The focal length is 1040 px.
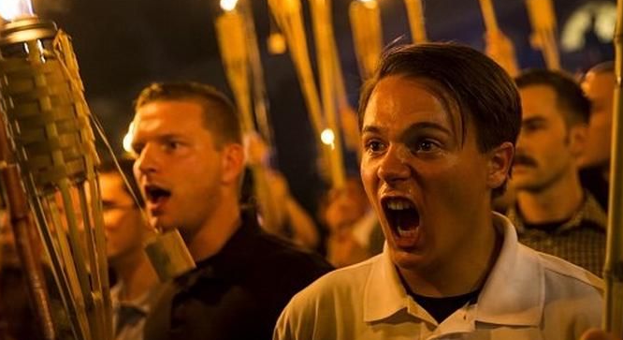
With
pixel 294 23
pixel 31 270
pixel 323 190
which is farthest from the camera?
pixel 323 190

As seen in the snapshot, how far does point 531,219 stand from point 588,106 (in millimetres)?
459

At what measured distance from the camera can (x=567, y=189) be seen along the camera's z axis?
3.24 m

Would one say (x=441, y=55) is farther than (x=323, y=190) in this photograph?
No

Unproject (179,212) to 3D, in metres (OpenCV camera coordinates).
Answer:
(-0.37, 0.12, 2.92)

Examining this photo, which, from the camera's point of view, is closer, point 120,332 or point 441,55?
point 441,55

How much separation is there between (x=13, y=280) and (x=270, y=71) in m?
8.08

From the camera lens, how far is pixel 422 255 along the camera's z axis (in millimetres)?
1821

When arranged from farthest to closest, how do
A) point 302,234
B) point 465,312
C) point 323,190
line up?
point 323,190, point 302,234, point 465,312

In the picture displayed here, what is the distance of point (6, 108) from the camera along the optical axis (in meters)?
1.78

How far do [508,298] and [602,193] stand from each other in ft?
7.18

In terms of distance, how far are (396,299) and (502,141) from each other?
348mm

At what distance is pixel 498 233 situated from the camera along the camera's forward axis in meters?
1.95

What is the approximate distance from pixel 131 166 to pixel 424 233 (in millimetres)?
2007

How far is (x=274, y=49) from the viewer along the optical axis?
7025 millimetres

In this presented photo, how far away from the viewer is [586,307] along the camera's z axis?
1741mm

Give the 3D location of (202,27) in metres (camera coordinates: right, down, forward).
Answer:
(-1.16, -1.52, 11.16)

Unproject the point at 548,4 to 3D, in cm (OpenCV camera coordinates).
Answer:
(116, -81, 512)

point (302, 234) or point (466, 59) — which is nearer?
point (466, 59)

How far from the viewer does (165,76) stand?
10956mm

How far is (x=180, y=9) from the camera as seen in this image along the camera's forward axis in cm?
1083

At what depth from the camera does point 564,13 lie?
10972 millimetres

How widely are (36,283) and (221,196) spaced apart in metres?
0.75
